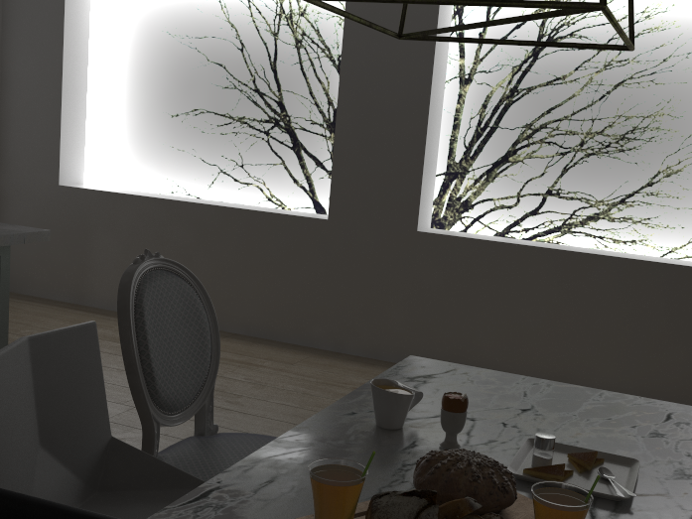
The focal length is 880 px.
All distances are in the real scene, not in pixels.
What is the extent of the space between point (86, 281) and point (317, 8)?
2.07 meters

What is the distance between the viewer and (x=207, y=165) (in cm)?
532

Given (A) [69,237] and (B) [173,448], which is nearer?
(B) [173,448]

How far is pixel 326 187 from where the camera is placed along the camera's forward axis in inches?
198

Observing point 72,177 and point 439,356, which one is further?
point 72,177

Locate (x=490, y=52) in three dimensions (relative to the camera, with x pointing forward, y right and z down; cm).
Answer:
(460, 76, -108)

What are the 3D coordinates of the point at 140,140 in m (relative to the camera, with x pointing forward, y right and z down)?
(5.48, -1.27, -0.73)

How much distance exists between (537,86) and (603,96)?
0.34 metres

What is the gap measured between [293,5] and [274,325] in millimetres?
1807

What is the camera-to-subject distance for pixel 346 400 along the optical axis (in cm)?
186

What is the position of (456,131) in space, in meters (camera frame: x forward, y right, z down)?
(4.71, 0.59, -0.68)

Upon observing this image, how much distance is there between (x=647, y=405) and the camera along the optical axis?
201 centimetres

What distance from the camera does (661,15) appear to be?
168 inches

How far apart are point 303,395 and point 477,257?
113cm

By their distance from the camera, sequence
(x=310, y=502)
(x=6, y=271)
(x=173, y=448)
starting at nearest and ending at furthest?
1. (x=310, y=502)
2. (x=173, y=448)
3. (x=6, y=271)

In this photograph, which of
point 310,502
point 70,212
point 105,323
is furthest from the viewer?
point 70,212

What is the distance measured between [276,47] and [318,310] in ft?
5.09

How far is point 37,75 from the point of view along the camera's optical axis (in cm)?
523

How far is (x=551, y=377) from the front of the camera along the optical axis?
4.23 metres

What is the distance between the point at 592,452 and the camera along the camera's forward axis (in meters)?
1.60

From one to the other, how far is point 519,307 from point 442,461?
3061 mm

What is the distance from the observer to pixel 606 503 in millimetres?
1413

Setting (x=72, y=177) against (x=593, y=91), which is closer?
(x=593, y=91)
